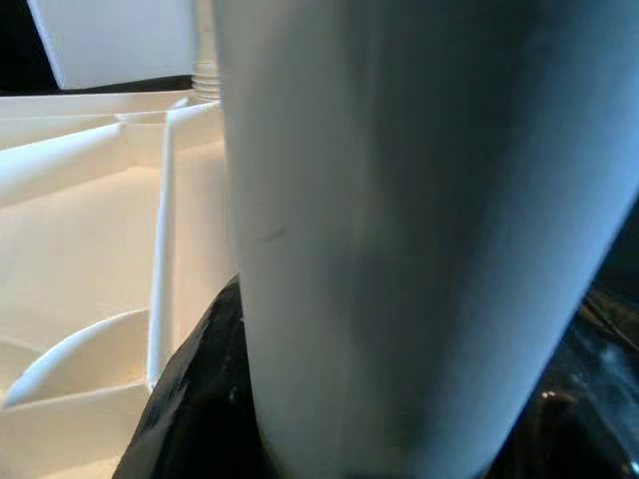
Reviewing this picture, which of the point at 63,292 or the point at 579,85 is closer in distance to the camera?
the point at 579,85

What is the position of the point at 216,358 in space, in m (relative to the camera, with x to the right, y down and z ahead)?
(-0.016, 0.019, 0.061)

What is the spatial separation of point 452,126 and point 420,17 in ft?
0.038

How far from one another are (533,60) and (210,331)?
0.058m

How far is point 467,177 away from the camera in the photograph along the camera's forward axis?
4.6 cm

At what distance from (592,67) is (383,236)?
1.12 inches

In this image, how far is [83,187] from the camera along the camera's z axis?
253 mm

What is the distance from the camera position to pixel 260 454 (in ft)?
0.203

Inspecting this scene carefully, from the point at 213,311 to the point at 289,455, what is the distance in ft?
0.088

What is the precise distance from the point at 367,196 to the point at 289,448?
0.038 metres

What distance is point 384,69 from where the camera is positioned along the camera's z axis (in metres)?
0.044

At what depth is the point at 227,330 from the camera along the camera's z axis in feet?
0.214

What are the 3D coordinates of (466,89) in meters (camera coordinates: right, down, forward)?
(0.016, -0.015, 0.043)

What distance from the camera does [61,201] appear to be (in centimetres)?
24.4

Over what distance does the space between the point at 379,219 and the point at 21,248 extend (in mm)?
238

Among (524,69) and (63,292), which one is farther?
(63,292)

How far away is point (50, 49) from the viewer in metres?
0.438

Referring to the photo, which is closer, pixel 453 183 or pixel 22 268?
pixel 453 183

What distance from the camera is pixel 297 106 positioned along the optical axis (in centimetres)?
5.0

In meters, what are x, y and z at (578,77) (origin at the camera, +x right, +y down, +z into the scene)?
(0.027, -0.017, 0.043)

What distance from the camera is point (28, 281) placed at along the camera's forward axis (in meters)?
0.200
